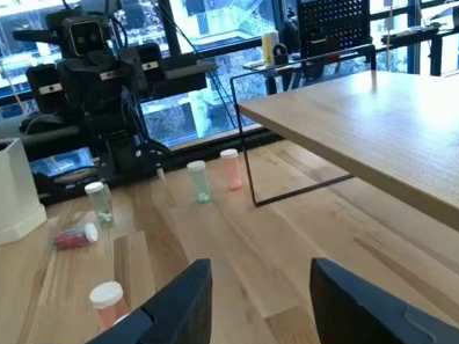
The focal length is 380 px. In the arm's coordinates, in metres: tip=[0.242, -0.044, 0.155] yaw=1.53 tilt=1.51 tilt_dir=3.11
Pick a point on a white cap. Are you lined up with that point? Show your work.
White cap: at (106, 294)
Spot straight below the gripper: below the picture
Offset right in the picture ≈ -0.134 m
Offset up in the picture ≈ 0.158 m
Picture right, in the arm's axes = (cos(yaw), sin(yaw)) = (cos(1.53), sin(1.53)) = (0.041, 0.999)
Picture up, in the arm's axes = (-sin(yaw), cos(yaw)) = (-0.999, 0.041)
Move = offset right × picture right + offset up × picture up = -0.134 × (0.041, 0.999) + 0.158 × (-0.999, 0.041) = (-0.163, -0.127) m
Target = tip + move = (0.242, -0.044) + (-0.163, -0.127) = (0.079, -0.171) m
Length of the move = √((-0.163)² + (-0.127)²) = 0.207 m
Lined up (within 0.02 m)? 0.207 ≥ 0.02, so no
